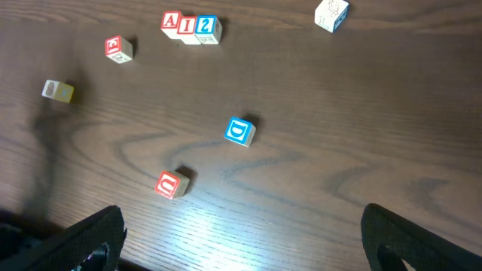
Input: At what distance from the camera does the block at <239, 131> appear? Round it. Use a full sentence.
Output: The block at <239, 131> sits 32 cm from the camera.
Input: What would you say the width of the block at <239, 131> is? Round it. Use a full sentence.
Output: Edge to edge, the block at <239, 131> spans 4 cm.
